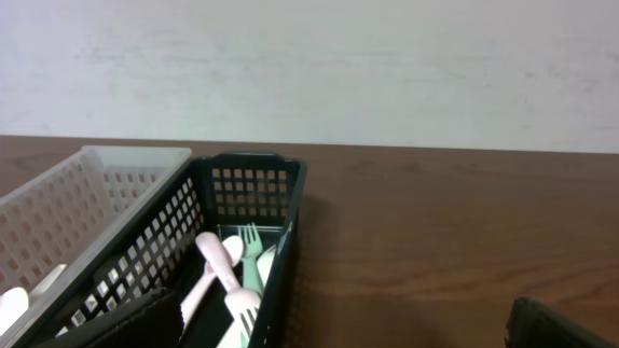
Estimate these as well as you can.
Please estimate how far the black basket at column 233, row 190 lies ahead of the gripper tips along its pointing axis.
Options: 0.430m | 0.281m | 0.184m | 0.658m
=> 0.281m
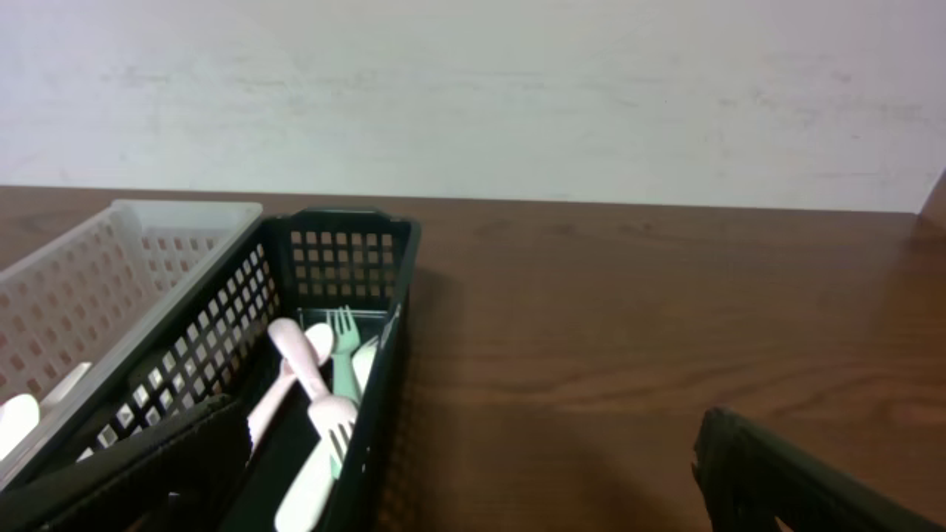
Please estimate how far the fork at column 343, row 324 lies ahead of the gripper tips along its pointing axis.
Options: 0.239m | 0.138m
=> 0.239m
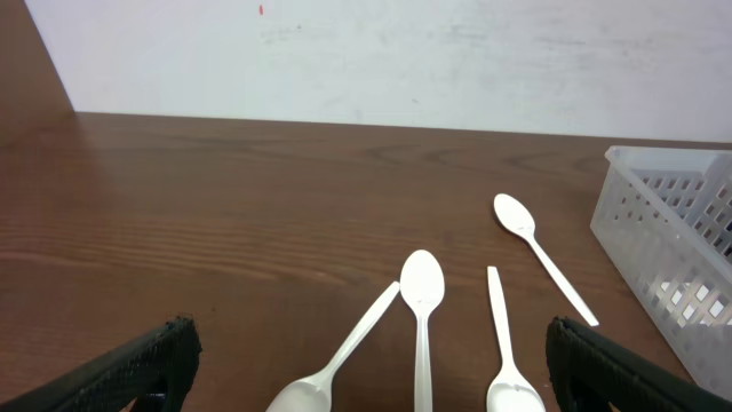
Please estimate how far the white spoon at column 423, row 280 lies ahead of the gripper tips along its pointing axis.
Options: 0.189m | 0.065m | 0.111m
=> 0.189m
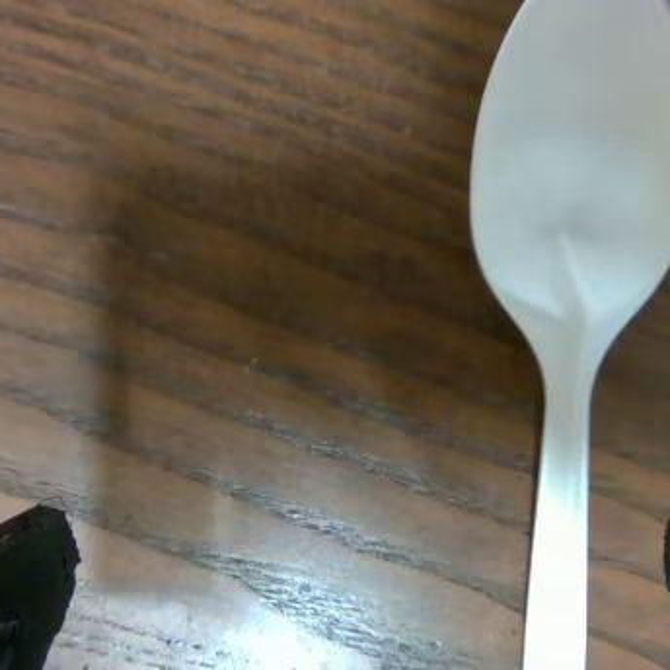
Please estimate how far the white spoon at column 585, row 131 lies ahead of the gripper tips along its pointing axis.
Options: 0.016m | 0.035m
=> 0.035m
